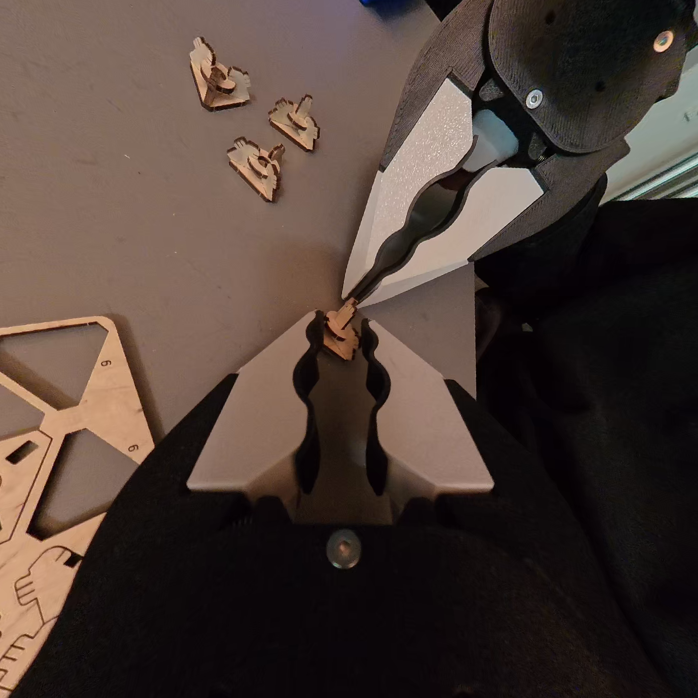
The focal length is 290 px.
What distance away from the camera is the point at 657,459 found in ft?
0.678

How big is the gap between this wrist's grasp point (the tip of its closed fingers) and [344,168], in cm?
13.5

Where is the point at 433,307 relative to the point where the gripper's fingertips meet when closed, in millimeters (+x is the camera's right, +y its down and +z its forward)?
(67, -18, 79)

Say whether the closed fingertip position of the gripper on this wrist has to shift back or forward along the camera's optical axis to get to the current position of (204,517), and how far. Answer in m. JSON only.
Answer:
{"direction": "back", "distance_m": 0.094}

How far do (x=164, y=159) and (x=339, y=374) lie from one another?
5.31 inches

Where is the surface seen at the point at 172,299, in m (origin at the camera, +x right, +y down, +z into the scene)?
(-0.075, -0.021, 0.124)

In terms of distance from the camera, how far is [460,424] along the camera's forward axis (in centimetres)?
7.9

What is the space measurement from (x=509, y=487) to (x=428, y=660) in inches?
1.43

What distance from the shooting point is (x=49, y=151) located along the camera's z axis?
0.113 meters

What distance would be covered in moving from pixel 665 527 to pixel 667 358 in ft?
0.406

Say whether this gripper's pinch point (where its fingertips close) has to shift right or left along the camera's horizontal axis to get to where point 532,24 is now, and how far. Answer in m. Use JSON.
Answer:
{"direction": "right", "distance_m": 0.067}

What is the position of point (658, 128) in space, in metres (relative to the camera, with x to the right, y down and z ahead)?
(2.149, -1.533, 2.036)

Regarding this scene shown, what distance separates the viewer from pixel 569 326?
0.963 feet

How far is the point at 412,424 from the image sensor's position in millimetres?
79

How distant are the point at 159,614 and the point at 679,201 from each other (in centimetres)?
45.4

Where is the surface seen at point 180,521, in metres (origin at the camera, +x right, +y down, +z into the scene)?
(-0.033, 0.034, 0.057)

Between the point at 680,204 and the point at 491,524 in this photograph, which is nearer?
the point at 491,524

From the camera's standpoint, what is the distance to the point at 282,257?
0.532 ft

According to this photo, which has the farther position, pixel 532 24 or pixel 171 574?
pixel 532 24

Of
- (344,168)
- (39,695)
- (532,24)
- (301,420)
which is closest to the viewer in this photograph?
(39,695)

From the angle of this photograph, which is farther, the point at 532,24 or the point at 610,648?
the point at 532,24

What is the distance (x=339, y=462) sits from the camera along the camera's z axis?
0.146 meters

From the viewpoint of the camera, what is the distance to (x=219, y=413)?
3.19 inches

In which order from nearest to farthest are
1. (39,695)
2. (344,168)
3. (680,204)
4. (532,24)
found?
(39,695), (532,24), (344,168), (680,204)

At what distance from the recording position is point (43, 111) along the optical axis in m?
0.116

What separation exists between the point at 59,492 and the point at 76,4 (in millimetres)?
211

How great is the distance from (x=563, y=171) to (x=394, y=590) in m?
0.164
